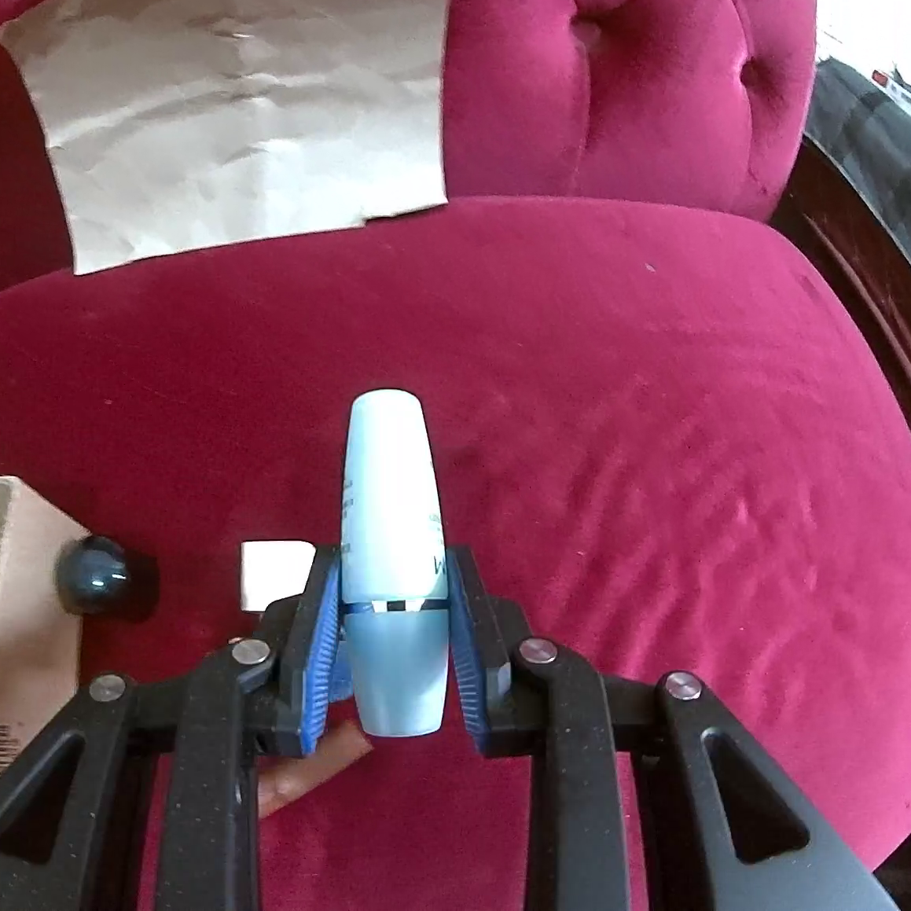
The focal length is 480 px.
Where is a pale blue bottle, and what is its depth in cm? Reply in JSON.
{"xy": [392, 558], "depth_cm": 10.9}
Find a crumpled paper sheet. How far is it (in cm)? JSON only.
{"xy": [247, 94], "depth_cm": 26.7}
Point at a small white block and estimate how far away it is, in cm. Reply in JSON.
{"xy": [270, 574], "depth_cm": 18.3}
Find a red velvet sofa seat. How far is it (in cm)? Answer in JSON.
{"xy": [679, 440], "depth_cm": 23.0}
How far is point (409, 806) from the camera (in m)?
0.155
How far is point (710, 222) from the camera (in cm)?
33.7
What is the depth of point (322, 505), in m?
0.222
